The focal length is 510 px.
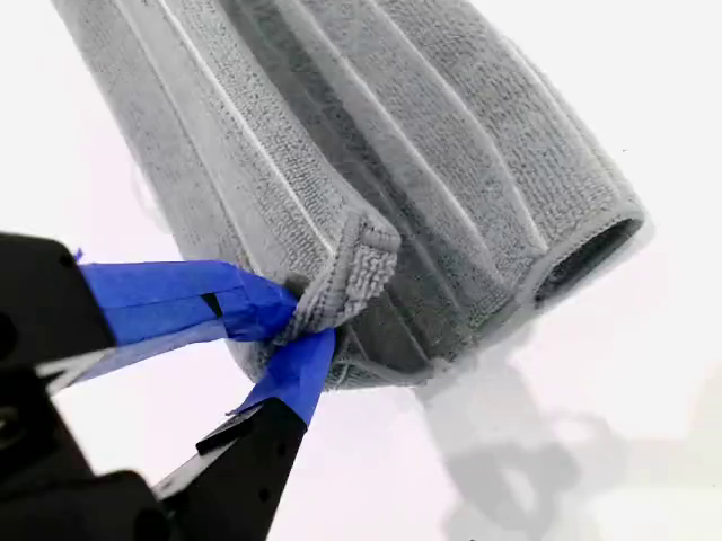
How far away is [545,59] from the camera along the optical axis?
185mm

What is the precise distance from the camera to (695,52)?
161 mm

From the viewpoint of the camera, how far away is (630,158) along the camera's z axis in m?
0.172

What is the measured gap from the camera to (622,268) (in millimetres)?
172

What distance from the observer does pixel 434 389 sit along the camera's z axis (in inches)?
8.25

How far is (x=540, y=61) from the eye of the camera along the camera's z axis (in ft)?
0.611

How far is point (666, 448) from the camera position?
0.166 meters

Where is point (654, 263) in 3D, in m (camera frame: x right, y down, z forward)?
(0.094, -0.002, 0.167)

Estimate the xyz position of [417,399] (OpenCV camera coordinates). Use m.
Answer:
(0.022, 0.055, 0.214)

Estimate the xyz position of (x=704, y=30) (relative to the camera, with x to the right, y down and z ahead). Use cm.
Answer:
(10.6, -7.5, 15.9)

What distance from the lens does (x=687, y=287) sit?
0.161m

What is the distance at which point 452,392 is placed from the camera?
20.5cm
